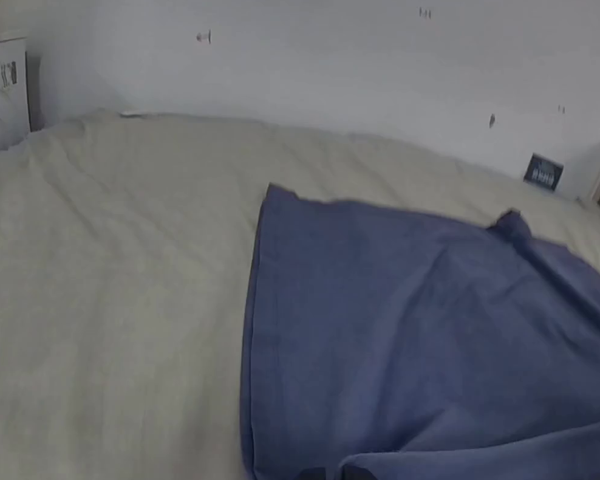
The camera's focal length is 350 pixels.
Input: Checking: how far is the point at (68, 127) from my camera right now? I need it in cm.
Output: Roughly 81.1 centimeters.
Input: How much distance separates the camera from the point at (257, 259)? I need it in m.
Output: Roughly 0.368 meters.
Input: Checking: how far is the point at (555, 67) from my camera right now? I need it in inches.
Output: Roughly 37.3 inches.
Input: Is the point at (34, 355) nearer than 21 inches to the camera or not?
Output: Yes.
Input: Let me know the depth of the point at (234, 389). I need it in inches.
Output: Roughly 9.2 inches.
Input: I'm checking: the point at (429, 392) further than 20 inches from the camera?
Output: No.
